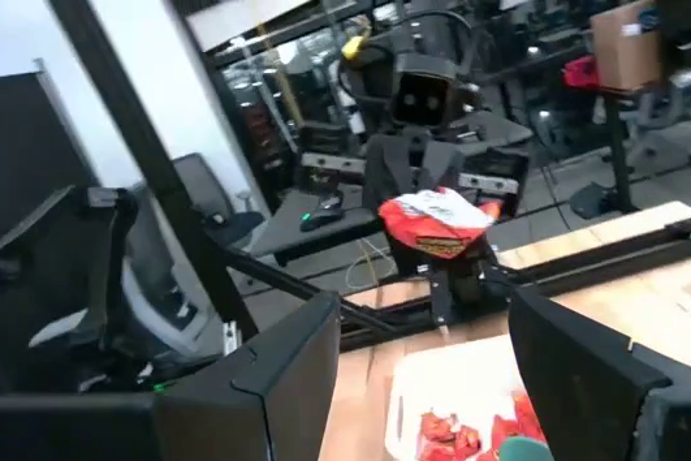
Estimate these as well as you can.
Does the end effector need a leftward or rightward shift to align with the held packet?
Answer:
Right
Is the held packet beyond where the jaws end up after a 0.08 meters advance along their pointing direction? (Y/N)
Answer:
Y
